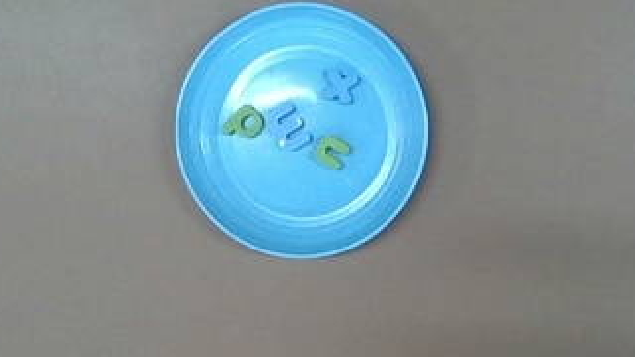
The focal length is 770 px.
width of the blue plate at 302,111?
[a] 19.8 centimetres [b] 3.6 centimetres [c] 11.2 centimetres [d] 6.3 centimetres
a

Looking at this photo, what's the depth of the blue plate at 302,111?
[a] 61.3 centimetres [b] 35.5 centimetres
a

